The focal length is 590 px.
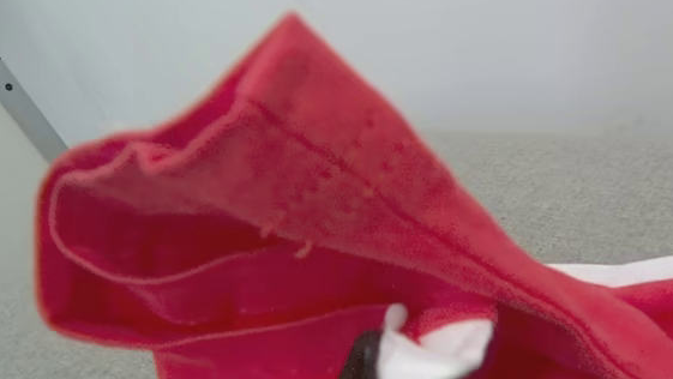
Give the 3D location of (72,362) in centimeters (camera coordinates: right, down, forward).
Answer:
(-11.5, 7.6, 26.2)

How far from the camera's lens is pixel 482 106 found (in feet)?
2.120

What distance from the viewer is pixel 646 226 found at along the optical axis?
21.8cm

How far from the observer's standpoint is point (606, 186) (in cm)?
25.2

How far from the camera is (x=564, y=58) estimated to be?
0.552 m

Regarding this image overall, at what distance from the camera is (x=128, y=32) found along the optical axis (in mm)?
785

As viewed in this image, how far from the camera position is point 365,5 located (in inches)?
26.04

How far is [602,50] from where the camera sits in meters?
0.524

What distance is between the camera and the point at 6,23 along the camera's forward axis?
93.4 centimetres

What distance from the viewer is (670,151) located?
266 mm
